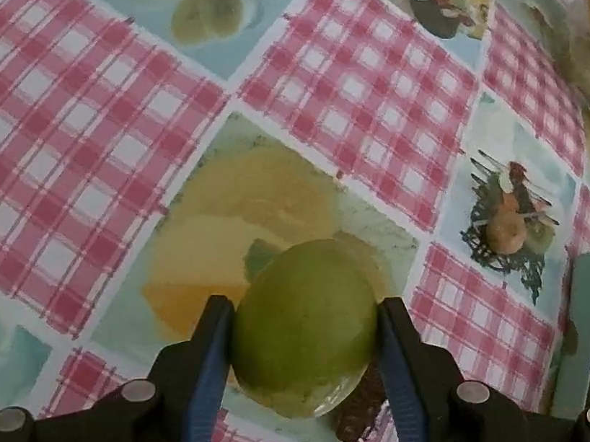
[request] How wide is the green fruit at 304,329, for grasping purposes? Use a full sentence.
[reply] The real width of the green fruit at 304,329 is roughly 38 millimetres.
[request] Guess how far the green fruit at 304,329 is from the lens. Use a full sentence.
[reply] The z-distance from the camera to the green fruit at 304,329 is 106 millimetres.
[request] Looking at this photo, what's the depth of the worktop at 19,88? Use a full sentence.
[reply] The worktop at 19,88 has a depth from the camera of 156 millimetres.
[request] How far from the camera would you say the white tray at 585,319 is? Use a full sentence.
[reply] The distance between the lens and the white tray at 585,319 is 239 millimetres.
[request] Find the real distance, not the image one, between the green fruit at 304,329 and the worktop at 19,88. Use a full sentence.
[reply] A straight line from the green fruit at 304,329 to the worktop at 19,88 would be 151 millimetres long.
